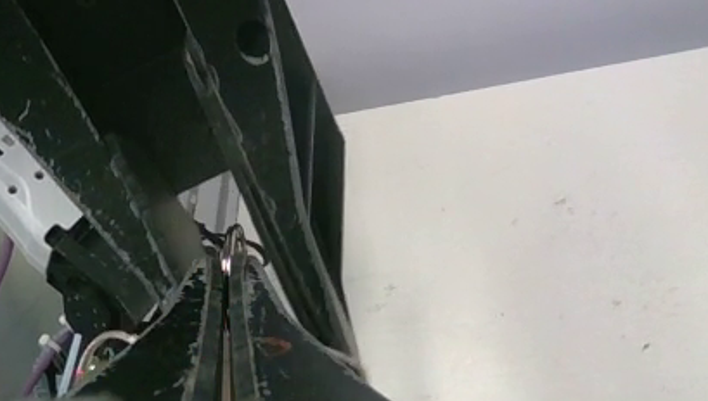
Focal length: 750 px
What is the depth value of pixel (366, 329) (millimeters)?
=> 529 mm
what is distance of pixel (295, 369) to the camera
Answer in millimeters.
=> 88 mm
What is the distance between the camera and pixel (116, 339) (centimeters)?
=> 47.3 cm
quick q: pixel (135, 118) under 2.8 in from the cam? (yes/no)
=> No
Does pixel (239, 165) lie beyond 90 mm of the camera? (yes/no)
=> Yes
